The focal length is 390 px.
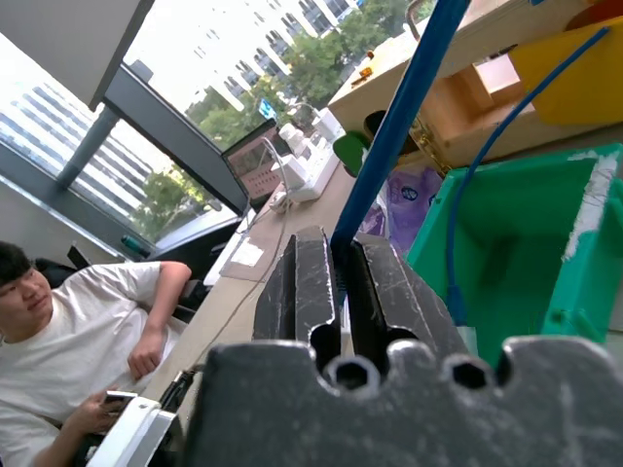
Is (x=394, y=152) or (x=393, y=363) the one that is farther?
(x=394, y=152)

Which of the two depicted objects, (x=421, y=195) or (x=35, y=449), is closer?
(x=421, y=195)

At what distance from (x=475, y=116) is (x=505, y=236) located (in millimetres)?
176

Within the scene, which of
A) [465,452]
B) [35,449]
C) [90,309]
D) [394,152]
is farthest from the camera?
[90,309]

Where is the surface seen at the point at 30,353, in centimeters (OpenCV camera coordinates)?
(-73.1, 31.5, 100.7)

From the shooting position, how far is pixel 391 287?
2.88 inches

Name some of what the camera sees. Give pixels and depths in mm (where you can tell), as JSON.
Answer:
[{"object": "seated person", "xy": [68, 360], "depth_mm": 1048}, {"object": "blue cable", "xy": [388, 146]}]

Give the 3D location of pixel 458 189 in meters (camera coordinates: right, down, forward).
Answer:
(0.120, -0.036, 0.306)

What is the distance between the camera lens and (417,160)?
0.441 meters

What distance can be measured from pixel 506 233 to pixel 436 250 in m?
0.071

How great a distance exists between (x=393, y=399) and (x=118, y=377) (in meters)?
1.252

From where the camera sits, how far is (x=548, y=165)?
252mm

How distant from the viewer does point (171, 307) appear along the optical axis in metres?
1.147

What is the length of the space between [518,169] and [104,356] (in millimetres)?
1181

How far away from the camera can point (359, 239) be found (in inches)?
3.58

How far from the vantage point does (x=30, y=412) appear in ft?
3.182

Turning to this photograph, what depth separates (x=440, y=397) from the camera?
47 millimetres

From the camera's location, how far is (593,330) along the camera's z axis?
0.649 ft
